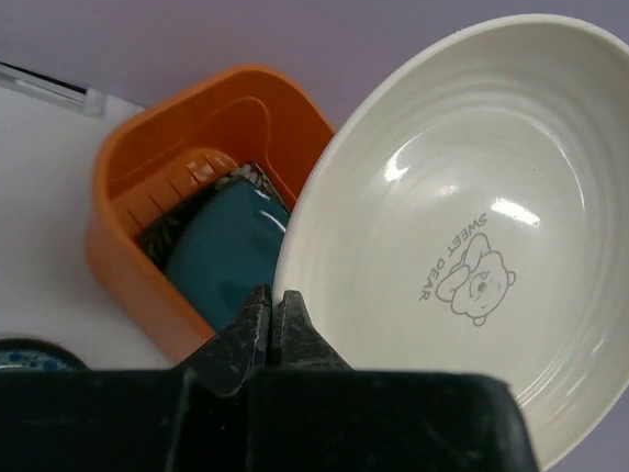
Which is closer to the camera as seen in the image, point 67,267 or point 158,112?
point 158,112

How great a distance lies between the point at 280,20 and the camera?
42.6cm

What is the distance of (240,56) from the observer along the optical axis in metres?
0.468

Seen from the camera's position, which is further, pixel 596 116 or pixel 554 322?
pixel 554 322

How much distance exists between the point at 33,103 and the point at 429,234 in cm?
47.1

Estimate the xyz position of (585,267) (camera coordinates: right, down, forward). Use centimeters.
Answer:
(13.2, 1.5, 21.4)

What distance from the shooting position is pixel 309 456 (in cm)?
3.0

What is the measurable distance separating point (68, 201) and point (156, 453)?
1.578ft

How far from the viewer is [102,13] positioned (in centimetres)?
41.0

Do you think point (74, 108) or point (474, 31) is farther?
point (74, 108)

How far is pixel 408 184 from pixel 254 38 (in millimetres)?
346

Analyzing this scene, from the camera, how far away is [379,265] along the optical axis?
17.1 cm

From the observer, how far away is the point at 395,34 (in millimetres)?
449

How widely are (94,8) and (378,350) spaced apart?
420mm

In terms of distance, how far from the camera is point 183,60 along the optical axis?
1.546 ft

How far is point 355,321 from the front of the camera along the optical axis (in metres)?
0.169

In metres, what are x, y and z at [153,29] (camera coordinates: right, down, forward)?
(-0.162, -0.207, 0.429)
